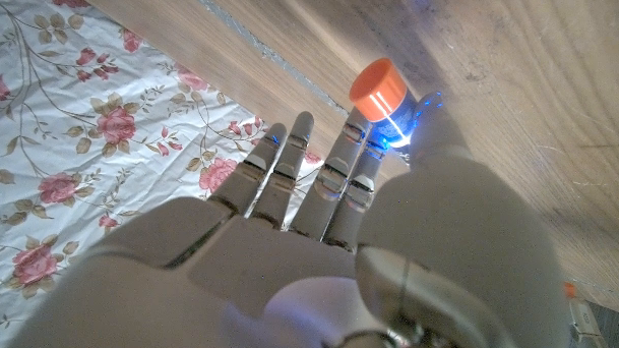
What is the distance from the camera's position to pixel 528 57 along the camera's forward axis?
121 mm

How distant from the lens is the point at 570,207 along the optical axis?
225 millimetres

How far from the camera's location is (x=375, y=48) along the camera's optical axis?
0.17 metres

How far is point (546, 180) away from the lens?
207mm

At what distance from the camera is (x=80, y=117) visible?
0.39m

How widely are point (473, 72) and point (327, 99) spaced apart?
15.3cm

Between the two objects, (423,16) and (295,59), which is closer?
(423,16)

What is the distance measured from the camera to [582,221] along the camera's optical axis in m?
0.24

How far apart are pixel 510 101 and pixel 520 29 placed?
0.176 feet

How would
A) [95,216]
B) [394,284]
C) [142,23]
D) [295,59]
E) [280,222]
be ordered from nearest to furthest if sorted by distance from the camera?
1. [394,284]
2. [280,222]
3. [295,59]
4. [142,23]
5. [95,216]

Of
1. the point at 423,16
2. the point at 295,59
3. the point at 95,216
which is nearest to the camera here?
the point at 423,16

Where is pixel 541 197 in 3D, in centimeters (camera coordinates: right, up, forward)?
(25.1, -2.4, 23.7)

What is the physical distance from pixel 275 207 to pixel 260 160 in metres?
0.03

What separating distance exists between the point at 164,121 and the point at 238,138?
13.4 centimetres

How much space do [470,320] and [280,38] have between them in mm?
231

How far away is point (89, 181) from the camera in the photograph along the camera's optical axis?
1.313 feet

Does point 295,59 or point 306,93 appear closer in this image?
point 295,59

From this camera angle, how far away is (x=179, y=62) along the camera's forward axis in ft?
1.40

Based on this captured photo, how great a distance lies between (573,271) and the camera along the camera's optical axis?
1.295ft

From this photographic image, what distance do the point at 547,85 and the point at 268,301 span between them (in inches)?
7.22

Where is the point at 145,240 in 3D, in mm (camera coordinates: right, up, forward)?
(-43, -16, 61)

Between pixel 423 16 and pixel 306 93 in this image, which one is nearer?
pixel 423 16

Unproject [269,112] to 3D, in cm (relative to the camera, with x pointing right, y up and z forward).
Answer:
(-7.2, 10.4, 42.5)
